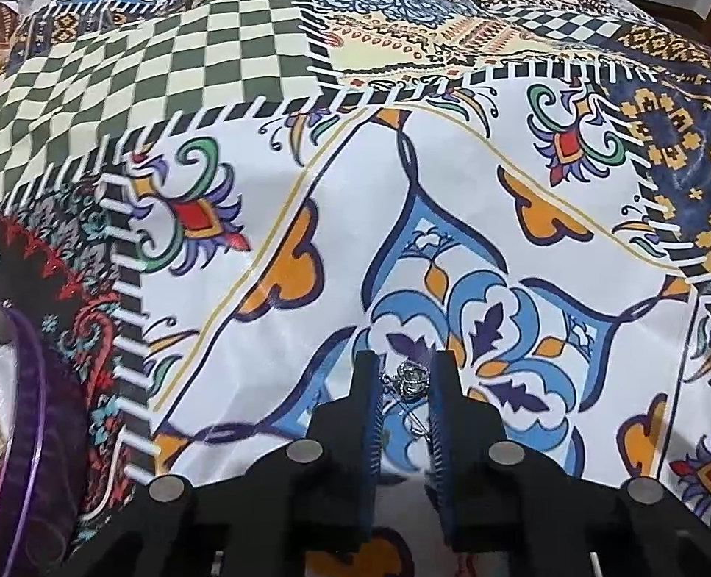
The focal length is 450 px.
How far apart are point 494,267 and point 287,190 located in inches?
2.78

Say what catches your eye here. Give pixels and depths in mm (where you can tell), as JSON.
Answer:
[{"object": "patchwork bedspread", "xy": [481, 191], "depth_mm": 144}, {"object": "purple heart-shaped tin", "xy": [14, 485]}]

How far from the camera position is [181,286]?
0.14m

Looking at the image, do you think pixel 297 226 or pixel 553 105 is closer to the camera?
pixel 297 226

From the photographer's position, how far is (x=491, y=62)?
0.16m

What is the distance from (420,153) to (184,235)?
0.08 m

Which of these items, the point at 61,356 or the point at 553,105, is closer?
the point at 61,356

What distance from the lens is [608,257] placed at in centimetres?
14.7

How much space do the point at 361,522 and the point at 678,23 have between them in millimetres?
2400

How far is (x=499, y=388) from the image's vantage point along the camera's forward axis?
0.13 m

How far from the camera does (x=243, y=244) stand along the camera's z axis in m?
0.14

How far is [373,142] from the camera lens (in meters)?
0.14

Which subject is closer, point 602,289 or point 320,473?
point 320,473

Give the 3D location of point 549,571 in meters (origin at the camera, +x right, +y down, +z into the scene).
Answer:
(0.026, 0.041, 0.051)

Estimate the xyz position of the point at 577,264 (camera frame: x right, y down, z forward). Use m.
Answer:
(0.078, -0.008, 0.146)

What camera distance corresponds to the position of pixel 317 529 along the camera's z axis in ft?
0.23

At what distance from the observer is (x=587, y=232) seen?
0.488 ft

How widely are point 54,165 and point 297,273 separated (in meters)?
0.11
